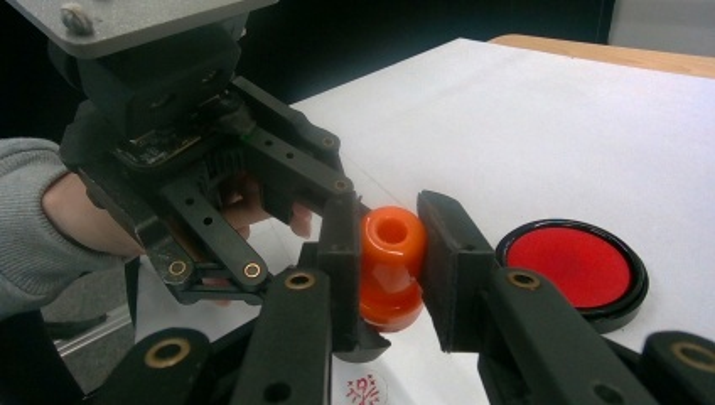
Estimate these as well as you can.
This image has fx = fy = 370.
> how far away is pixel (x=513, y=64) from pixel (x=83, y=225)
(Unit: meters) Leave out the unit.
0.452
> Identify whichever of pixel (x=122, y=306) and pixel (x=83, y=225) lies farther from the camera.
pixel (x=122, y=306)
> What's farther from the viewpoint: pixel (x=169, y=238) or pixel (x=513, y=64)?
pixel (x=513, y=64)
